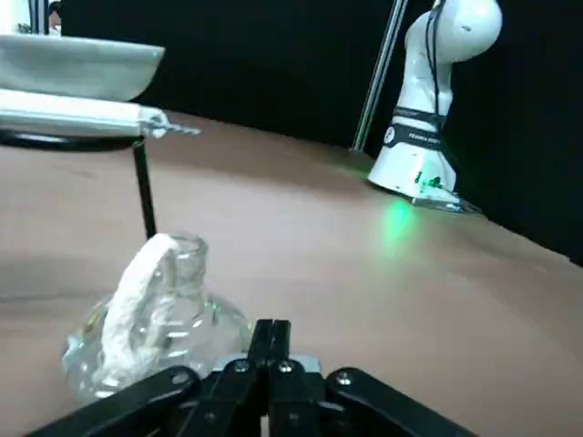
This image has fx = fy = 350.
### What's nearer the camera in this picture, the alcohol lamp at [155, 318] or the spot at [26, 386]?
The alcohol lamp at [155, 318].

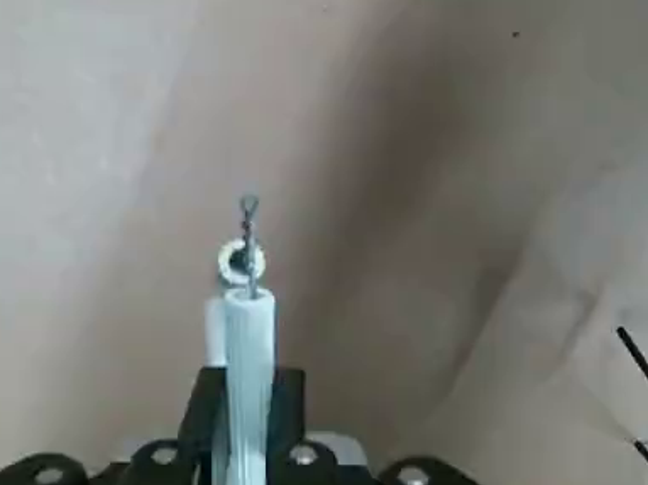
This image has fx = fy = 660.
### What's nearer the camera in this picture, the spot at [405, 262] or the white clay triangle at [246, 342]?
The white clay triangle at [246, 342].

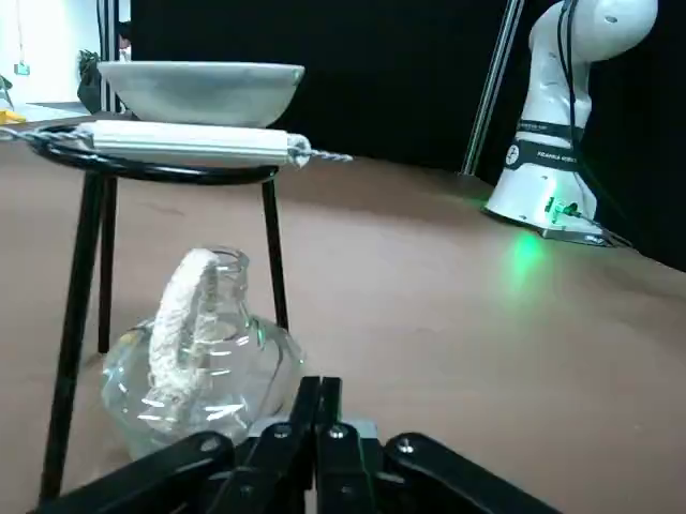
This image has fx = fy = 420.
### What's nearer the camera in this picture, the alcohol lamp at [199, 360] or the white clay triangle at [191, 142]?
The white clay triangle.

